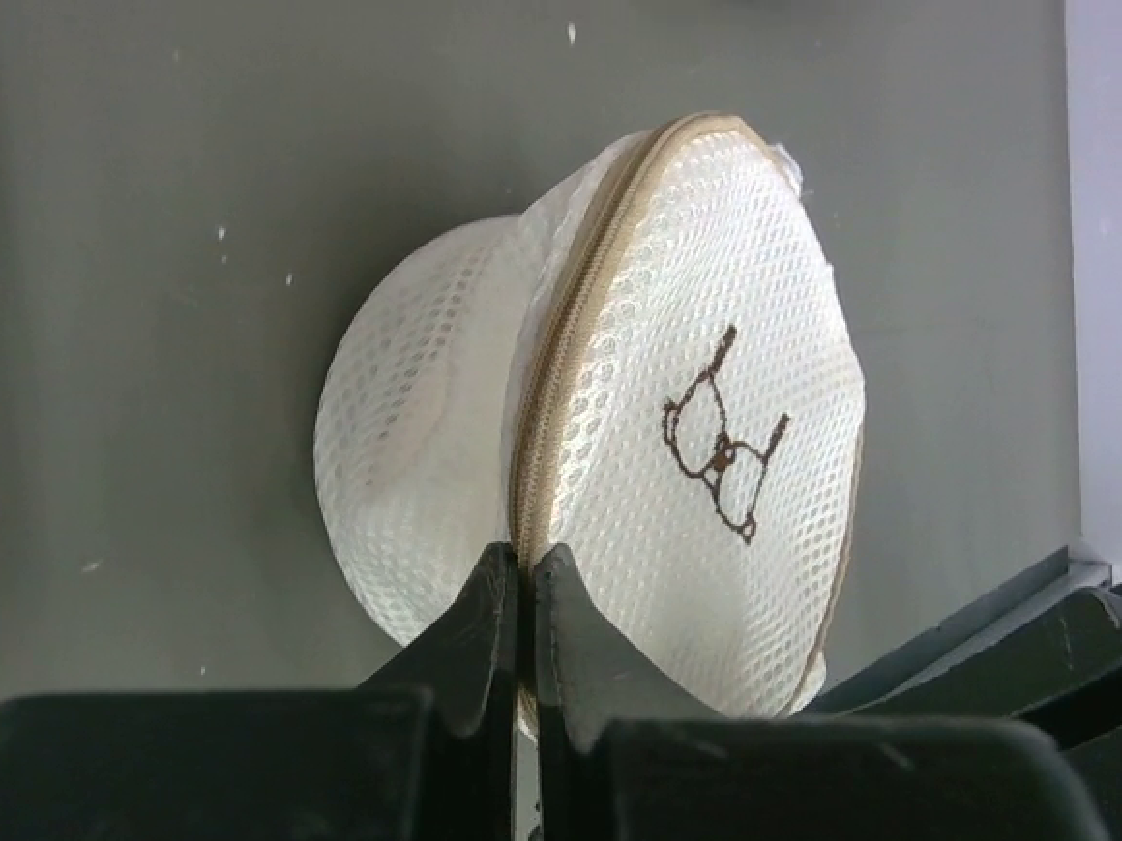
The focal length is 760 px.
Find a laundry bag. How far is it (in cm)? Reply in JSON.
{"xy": [614, 372], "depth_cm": 14.9}
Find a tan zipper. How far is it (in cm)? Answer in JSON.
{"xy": [621, 198], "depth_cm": 14.1}
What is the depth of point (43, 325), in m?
0.177
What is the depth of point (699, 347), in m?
0.170
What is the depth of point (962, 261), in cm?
47.0
